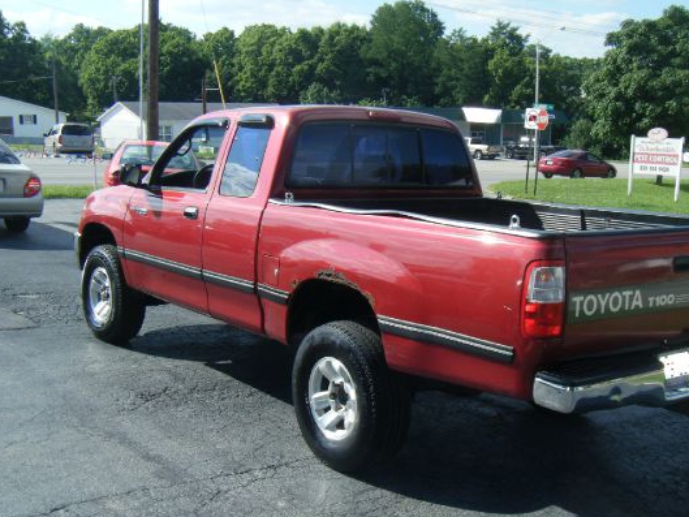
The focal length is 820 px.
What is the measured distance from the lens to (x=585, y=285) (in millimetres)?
3519

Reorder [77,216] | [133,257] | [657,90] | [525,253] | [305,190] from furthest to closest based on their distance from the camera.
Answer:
[657,90] → [77,216] → [133,257] → [305,190] → [525,253]

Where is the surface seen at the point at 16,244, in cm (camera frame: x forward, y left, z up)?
(1231, 492, 21)

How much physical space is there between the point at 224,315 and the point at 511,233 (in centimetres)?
243

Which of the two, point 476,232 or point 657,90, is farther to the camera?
point 657,90

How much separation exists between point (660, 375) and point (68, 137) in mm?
51266

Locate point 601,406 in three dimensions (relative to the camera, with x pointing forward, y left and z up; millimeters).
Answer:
(3462, -1095, -634)

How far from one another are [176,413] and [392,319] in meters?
1.91

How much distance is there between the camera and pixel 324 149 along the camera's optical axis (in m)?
5.35

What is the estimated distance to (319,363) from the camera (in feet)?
14.6

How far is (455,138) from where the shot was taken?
241 inches

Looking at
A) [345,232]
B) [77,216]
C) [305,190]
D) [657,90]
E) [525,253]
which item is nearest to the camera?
[525,253]

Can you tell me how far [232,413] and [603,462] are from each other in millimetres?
2289

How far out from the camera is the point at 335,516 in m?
3.83

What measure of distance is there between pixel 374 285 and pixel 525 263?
0.89m

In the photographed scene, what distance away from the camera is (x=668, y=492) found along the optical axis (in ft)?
13.7

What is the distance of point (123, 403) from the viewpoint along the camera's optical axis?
17.6 feet

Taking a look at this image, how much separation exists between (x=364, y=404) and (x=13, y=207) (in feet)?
33.8

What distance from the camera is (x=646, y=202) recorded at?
2412 cm

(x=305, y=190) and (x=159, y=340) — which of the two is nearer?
(x=305, y=190)

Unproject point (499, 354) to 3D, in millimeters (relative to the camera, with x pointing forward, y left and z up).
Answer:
(3568, -681, -423)

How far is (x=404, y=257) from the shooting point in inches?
155

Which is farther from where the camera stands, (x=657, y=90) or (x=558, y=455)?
(x=657, y=90)
